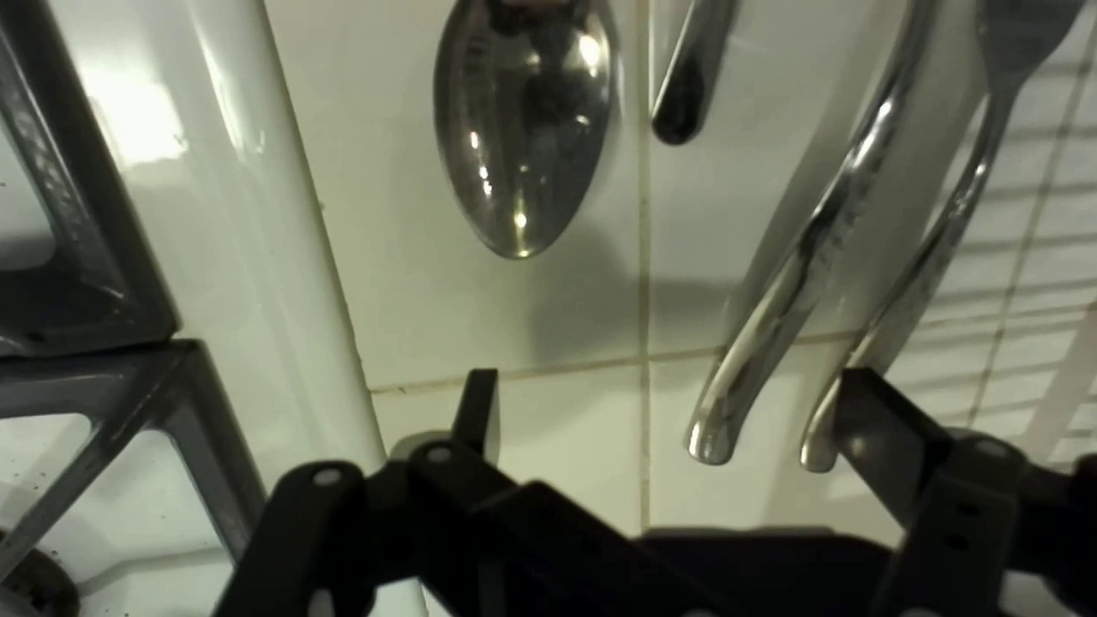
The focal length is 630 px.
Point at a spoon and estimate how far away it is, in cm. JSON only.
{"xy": [524, 67], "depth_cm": 12.1}
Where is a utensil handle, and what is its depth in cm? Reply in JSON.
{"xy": [759, 345], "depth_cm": 18.0}
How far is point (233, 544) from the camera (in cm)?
20.7
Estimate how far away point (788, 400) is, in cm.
19.7
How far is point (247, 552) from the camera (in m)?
0.090
